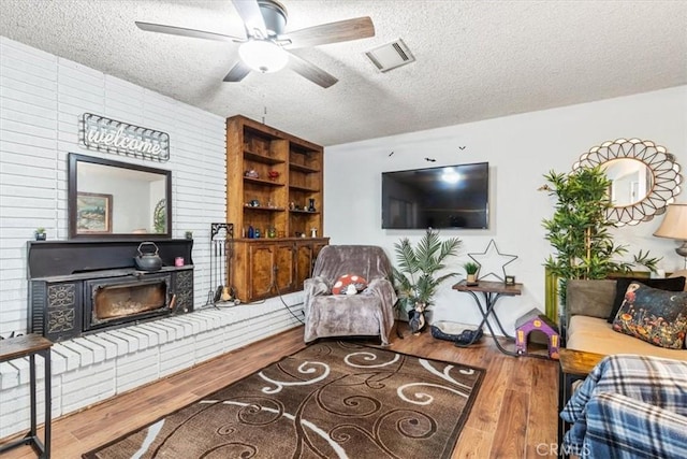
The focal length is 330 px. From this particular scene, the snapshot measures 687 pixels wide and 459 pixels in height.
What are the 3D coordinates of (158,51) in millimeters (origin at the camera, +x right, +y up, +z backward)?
(-1330, 1279, -2336)

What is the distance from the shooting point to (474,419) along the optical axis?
2.05 metres

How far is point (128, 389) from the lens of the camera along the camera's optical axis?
2.45 meters

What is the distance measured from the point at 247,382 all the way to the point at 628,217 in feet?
12.2

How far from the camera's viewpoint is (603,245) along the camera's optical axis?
3.14 metres

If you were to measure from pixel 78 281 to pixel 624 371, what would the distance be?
3.20 m

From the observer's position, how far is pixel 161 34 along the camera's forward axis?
2.13 meters

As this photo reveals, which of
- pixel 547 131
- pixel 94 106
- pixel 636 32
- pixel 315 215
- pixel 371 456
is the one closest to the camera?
pixel 371 456

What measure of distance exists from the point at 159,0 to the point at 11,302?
2.26 metres

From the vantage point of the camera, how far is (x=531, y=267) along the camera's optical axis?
3.51m

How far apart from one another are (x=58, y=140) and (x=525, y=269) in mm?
4441

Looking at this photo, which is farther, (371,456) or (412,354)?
(412,354)

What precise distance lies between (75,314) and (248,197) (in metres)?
2.10

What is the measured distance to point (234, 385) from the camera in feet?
8.24

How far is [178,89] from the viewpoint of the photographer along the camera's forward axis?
2977 millimetres

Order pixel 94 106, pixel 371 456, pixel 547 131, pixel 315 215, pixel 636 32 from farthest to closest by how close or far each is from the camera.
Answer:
pixel 315 215
pixel 547 131
pixel 94 106
pixel 636 32
pixel 371 456

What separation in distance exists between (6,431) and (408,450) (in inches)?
92.1

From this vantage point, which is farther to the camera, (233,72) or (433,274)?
(433,274)

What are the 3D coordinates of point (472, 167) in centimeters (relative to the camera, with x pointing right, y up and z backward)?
(144, 69, -362)

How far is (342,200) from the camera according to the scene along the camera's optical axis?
189 inches

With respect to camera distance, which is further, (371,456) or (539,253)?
(539,253)

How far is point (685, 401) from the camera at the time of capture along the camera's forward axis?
2.41ft

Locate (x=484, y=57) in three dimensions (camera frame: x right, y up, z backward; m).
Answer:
(1.04, 1.27, -2.40)
